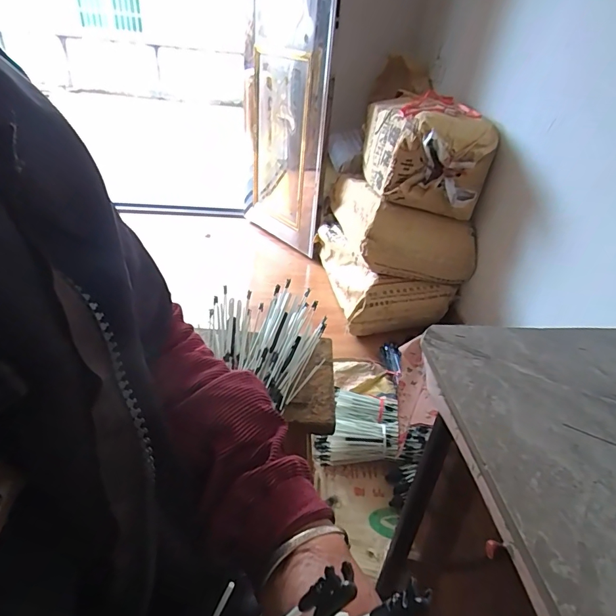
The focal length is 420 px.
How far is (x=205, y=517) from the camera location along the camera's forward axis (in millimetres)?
249

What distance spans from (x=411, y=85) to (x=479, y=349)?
1.983 meters

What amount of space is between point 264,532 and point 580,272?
157.5 cm

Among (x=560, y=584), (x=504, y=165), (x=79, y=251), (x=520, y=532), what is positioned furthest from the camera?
(x=504, y=165)

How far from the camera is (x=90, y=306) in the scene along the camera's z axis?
15.8cm

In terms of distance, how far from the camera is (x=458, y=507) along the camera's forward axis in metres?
0.893

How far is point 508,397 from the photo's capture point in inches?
15.31

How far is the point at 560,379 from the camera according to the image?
416 millimetres

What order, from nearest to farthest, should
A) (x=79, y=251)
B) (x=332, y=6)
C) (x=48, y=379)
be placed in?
(x=48, y=379)
(x=79, y=251)
(x=332, y=6)

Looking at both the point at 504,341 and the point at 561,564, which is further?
the point at 504,341

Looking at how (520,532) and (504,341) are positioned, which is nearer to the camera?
(520,532)

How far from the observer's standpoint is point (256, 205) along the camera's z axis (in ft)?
8.491

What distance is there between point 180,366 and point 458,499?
80.8 cm

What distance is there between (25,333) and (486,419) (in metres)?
0.352

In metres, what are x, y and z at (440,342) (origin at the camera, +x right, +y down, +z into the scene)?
(0.142, 0.037, 0.453)

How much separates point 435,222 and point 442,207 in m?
0.060

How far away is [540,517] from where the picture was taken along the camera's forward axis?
29.2 cm

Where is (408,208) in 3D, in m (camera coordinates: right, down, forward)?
(0.357, -0.352, 1.498)

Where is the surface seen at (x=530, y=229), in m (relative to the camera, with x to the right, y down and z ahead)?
(0.761, -0.268, 1.444)

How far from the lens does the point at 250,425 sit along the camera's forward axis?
0.879ft

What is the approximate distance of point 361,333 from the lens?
167.6 cm

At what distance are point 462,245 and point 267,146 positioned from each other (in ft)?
5.265

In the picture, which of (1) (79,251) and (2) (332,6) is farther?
(2) (332,6)
